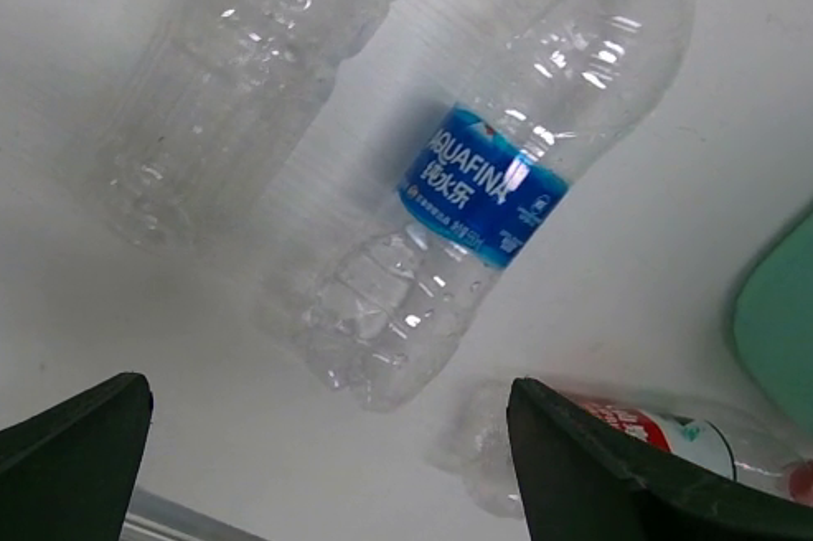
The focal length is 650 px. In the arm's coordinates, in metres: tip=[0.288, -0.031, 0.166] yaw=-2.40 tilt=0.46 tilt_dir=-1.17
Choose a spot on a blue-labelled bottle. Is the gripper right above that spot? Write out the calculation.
Blue-labelled bottle: pixel (576, 79)
Spot straight below the gripper: (282, 202)
Gap right in the image ≈ 0.102 m
Gap up in the image ≈ 0.055 m
Image right, in the arm's axes = (cos(yaw), sin(yaw)) = (cos(-2.40), sin(-2.40)) = (-0.737, -0.675)
Image up, in the arm's axes = (-sin(yaw), cos(yaw)) = (0.675, -0.737)
Move = gap right * image right + gap up * image up = 0.102 * (-0.737, -0.675) + 0.055 * (0.675, -0.737) = (-0.038, -0.109) m
Target = tip + move = (0.288, -0.031) + (-0.038, -0.109) = (0.250, -0.140) m
Distance to move = sqrt((-0.038)^2 + (-0.109)^2) = 0.115 m
Lined up (within 0.02 m)? 0.115 >= 0.02, so no
